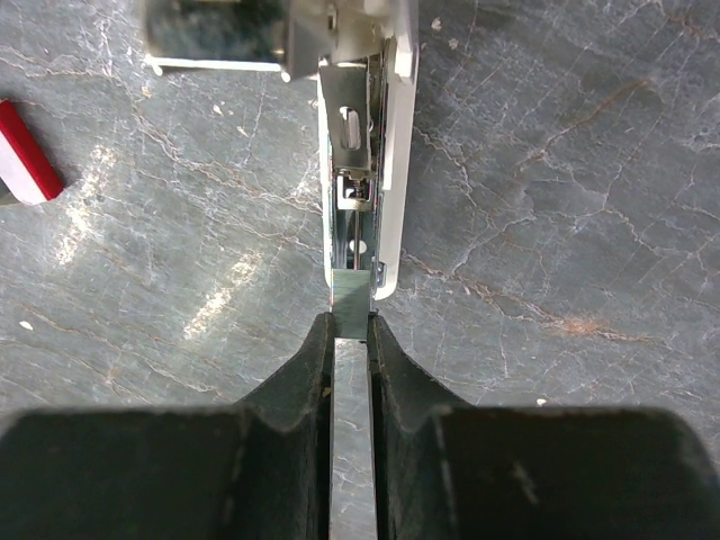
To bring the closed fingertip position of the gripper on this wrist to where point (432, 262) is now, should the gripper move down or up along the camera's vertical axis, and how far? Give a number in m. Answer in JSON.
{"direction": "up", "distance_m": 0.021}

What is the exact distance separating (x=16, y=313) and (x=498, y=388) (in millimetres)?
268

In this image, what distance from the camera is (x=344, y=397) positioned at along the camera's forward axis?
249 mm

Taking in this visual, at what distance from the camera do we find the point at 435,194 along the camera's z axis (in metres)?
0.160

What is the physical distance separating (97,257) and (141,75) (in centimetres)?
9.8

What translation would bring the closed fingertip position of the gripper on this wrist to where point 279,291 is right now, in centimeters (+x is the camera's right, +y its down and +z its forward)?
(-3.4, -0.8, 5.4)

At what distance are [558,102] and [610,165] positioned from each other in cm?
2.9

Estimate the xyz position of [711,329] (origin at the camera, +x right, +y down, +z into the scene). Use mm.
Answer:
(146, 24, 180)

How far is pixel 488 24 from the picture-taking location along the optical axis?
12.4cm

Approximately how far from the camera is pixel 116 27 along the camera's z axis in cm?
14.0

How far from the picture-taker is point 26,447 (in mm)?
32

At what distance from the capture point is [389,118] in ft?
0.392

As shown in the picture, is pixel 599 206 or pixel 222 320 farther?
pixel 222 320

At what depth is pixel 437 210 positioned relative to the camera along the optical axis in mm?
165

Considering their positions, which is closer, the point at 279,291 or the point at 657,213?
the point at 657,213

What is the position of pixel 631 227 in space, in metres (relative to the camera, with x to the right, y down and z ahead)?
(0.098, -0.015, 0.157)

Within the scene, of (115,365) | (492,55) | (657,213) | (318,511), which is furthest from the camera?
(115,365)

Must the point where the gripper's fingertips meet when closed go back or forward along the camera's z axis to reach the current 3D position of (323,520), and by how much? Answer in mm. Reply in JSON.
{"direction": "back", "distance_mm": 73}

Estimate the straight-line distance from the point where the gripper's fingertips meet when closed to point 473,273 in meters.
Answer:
0.061

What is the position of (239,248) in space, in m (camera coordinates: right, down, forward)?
(-0.052, -0.010, 0.191)

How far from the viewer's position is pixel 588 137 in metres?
0.140

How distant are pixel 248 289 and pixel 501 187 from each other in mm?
120

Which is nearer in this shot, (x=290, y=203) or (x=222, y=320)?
(x=290, y=203)

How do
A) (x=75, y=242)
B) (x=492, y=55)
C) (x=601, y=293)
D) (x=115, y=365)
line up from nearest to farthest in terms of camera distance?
(x=492, y=55)
(x=601, y=293)
(x=75, y=242)
(x=115, y=365)

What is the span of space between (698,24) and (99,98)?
18.8 centimetres

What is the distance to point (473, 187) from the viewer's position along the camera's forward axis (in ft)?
0.514

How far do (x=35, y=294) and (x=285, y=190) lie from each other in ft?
0.536
